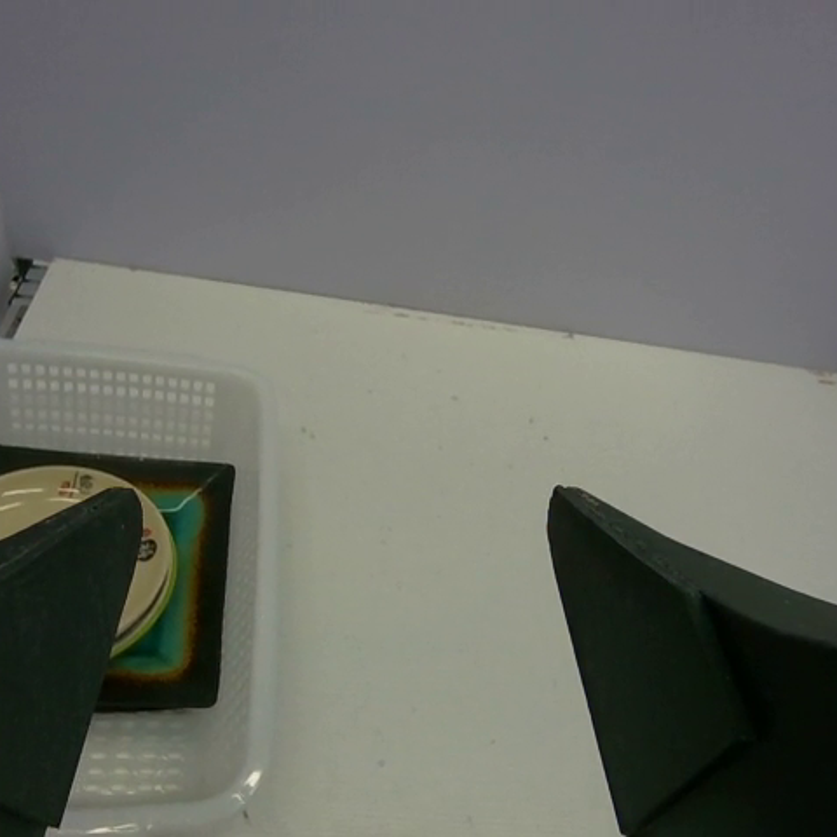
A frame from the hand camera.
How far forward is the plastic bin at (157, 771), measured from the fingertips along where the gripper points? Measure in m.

0.020 m or so.

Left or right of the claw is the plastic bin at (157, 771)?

Looks like left.

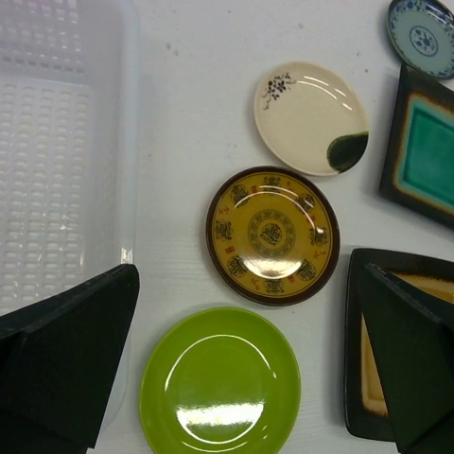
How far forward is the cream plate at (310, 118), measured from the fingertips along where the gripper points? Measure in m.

0.308 m or so.

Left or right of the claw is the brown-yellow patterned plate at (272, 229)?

Looks like right.

